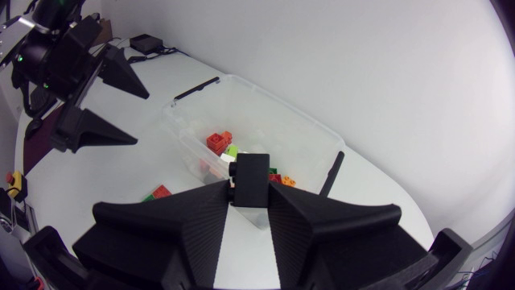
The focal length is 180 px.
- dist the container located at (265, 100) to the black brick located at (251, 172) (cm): 27
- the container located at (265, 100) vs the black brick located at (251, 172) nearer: black brick
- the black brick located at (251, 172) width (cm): 2
